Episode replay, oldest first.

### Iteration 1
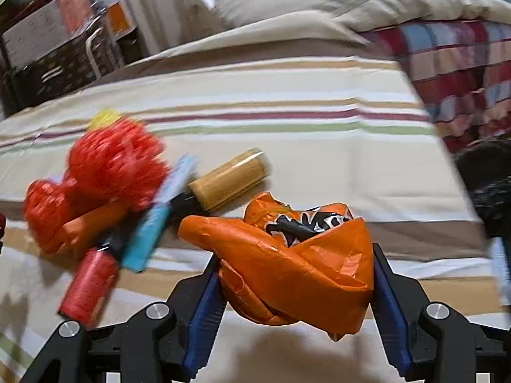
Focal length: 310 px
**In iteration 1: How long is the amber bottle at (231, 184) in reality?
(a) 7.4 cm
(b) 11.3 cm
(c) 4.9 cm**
(a) 7.4 cm


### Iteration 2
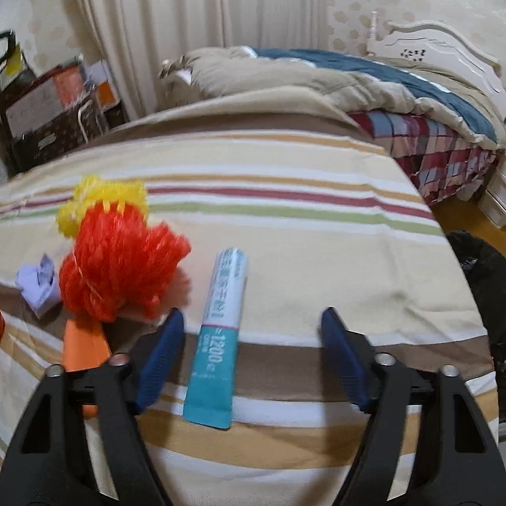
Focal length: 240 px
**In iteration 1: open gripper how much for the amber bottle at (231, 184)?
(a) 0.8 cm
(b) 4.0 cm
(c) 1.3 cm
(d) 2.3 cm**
(d) 2.3 cm

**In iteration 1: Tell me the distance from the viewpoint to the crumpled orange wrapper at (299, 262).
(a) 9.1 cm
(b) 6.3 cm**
(a) 9.1 cm

